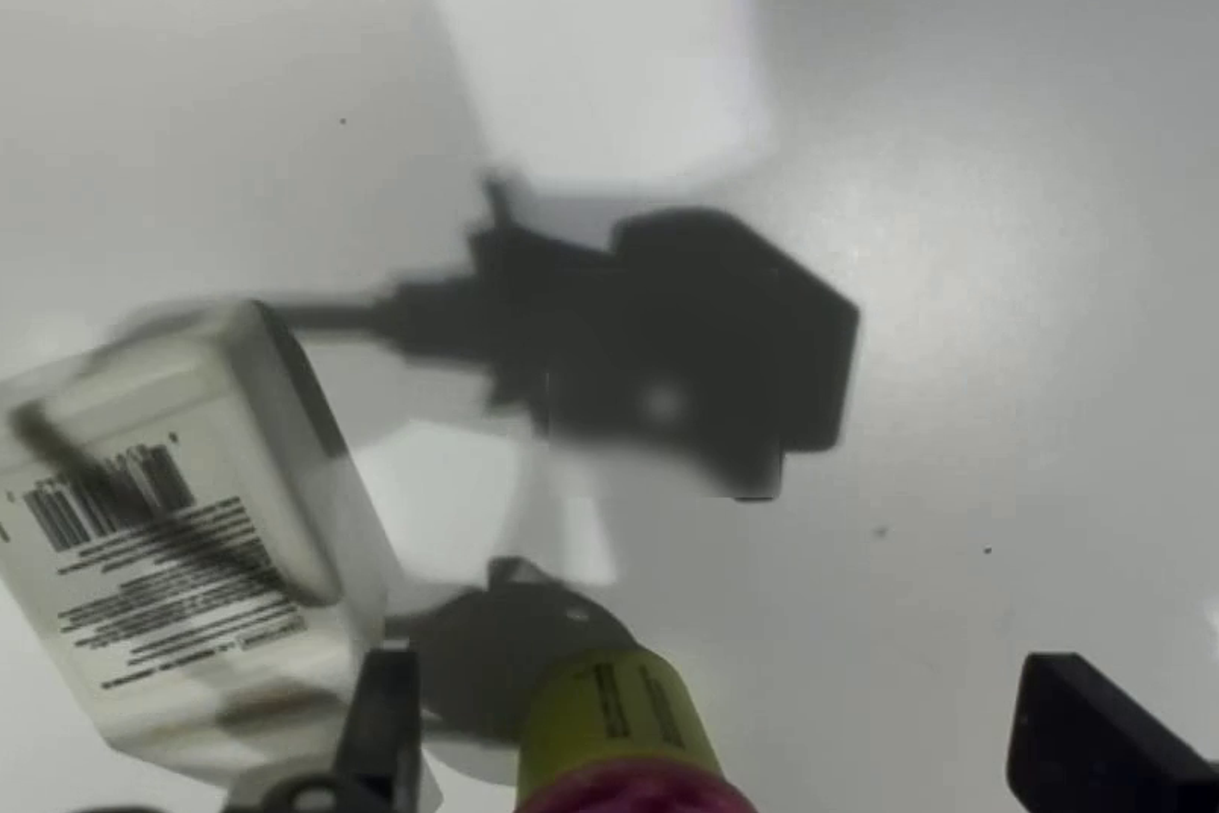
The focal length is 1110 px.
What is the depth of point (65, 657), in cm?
20.1
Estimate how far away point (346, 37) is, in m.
0.188
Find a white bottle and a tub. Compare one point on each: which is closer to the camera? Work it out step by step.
White bottle: at (156, 578), depth: about 19.3 cm
Tub: at (614, 721), depth: about 21.7 cm
Depths: 19.3 < 21.7
Closer to the camera: white bottle
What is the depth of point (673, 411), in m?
0.219
